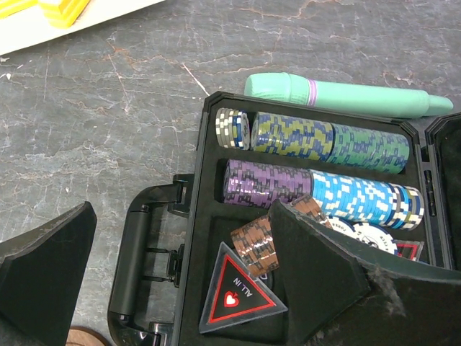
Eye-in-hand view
Ignoring left and right, is the white scalloped stand at (x=11, y=34) up or down from the poker chip case at (x=448, y=165) in the picture?
up
Looking at this image, is the poker chip case at (x=448, y=165) placed to the right or the left of the white scalloped stand at (x=11, y=34)?
right
To place the poker chip case at (x=448, y=165) at the yellow cake at (x=66, y=14), would a person move it down or up in the picture?
up
